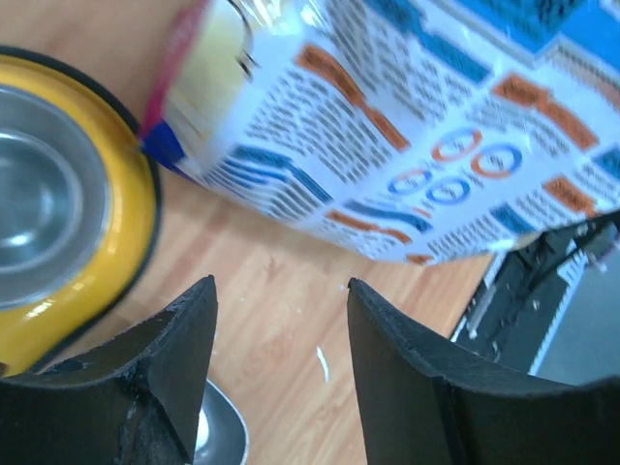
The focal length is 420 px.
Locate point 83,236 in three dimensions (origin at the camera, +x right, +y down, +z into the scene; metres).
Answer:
(-0.153, 0.003, 0.273)

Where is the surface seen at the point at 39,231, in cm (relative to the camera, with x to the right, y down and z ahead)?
(-18.8, -0.1, 27.9)

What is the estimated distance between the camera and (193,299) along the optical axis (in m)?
0.114

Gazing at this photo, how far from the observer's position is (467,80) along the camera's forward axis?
16.8 cm

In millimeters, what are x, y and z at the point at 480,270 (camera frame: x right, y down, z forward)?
(186, 42, 468)

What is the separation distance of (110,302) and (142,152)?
117mm

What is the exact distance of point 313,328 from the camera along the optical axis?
0.380 metres

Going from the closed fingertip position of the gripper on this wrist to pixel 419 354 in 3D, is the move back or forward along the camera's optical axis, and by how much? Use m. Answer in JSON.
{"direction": "back", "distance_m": 0.064}

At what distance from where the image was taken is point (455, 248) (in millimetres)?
285

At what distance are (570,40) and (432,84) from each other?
0.155 feet

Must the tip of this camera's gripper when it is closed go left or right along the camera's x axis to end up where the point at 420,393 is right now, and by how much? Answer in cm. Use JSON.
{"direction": "right", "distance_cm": 2.9}

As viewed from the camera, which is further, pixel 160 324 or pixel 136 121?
pixel 136 121

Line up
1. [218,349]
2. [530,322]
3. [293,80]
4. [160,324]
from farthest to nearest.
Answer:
[530,322]
[218,349]
[293,80]
[160,324]

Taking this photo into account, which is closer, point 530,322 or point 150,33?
point 150,33

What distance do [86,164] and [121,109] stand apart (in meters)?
0.065

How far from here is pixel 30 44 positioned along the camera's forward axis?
0.289 meters

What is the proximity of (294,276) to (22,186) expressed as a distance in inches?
8.65

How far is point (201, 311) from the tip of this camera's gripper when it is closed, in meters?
0.042

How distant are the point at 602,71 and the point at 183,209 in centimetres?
27.5

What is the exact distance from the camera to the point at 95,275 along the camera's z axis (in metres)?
0.268

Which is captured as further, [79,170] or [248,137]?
[79,170]

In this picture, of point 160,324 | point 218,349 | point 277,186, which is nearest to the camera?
point 160,324

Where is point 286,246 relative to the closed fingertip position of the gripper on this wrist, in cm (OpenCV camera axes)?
(-1.1, -0.6, 22.2)

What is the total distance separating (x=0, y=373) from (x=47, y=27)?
243 mm

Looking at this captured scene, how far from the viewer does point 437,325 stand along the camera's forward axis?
0.441 metres

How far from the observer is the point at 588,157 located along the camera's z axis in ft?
0.643

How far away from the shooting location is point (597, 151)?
192 millimetres
